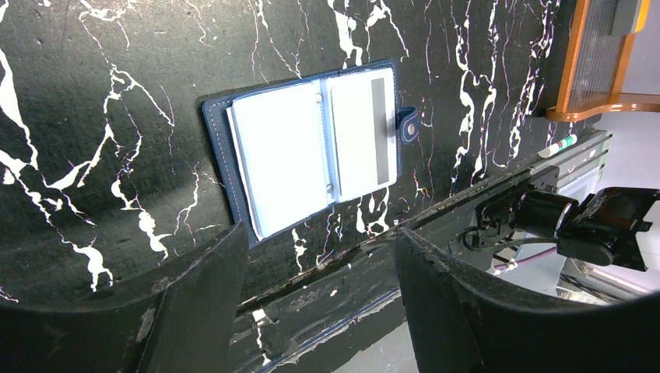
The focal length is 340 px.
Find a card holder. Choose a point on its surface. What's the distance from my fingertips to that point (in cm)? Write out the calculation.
Where the fingertips would meet: at (318, 229), depth ≈ 14.9 cm
Card holder: at (289, 149), depth ≈ 23.0 cm
Forward = object depth − fingertip depth = 23.0 − 14.9 = 8.1 cm
Right of the fingertips ≈ -2.1 cm
Down from the fingertips ≈ -4.5 cm
Total distance = √(forward² + right² + down²) = √(8.1² + (-2.1)² + (-4.5)²) = 9.5 cm
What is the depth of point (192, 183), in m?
0.210
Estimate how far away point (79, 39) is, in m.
0.159
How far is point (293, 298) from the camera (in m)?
0.291
